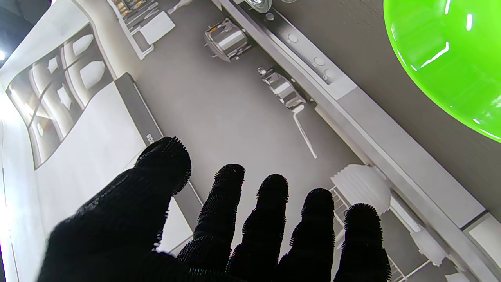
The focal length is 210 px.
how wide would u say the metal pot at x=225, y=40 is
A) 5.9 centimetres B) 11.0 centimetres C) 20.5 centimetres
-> B
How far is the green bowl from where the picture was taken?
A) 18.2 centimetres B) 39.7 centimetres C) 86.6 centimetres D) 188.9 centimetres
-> A
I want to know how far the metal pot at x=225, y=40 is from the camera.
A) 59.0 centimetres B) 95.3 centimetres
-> A
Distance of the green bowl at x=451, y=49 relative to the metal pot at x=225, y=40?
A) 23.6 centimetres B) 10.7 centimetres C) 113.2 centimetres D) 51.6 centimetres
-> D
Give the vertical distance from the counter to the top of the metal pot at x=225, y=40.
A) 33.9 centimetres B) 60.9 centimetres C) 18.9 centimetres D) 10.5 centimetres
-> C
